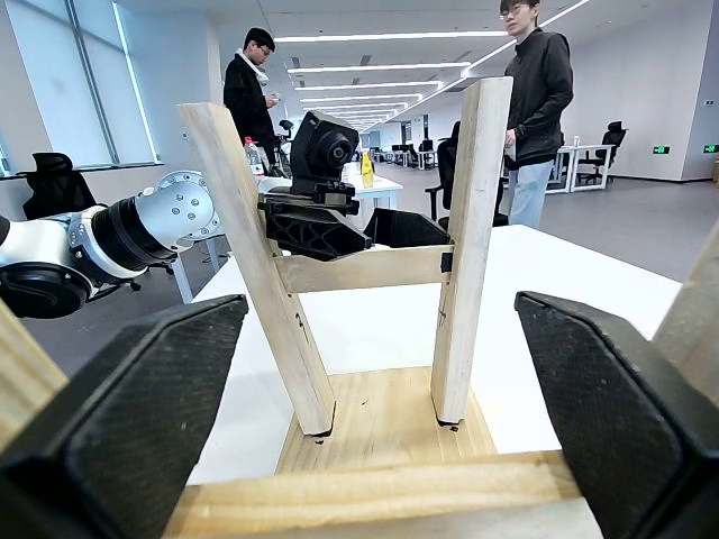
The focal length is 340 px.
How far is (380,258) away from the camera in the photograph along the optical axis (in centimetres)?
21.0

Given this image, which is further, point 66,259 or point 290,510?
point 66,259

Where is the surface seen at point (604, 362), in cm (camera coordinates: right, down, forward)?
(4.2, 1.4, 6.2)

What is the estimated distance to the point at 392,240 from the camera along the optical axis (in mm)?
265

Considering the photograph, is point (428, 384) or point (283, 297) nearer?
point (283, 297)

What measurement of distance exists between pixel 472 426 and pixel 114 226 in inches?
13.06

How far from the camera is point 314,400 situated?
24.6cm

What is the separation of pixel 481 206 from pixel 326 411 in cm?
18.4

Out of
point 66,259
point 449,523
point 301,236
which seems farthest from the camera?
point 66,259

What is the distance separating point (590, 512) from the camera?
2.78 inches

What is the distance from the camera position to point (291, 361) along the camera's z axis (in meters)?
0.229

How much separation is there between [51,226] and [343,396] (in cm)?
28.3

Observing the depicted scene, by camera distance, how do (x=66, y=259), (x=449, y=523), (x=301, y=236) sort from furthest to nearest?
1. (x=66, y=259)
2. (x=301, y=236)
3. (x=449, y=523)

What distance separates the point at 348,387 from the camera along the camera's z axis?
321mm

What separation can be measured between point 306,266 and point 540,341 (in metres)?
0.153

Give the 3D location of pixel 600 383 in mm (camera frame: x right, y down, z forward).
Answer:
(42, 18, 63)

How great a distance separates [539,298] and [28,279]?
34.4cm

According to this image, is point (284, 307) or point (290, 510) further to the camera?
point (284, 307)

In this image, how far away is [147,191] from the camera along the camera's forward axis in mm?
294

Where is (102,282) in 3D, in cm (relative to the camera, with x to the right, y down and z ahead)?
(-23.7, -0.2, 29.9)

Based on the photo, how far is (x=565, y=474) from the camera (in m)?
0.074

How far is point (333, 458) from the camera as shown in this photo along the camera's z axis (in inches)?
9.78

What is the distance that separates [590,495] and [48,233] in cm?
37.7
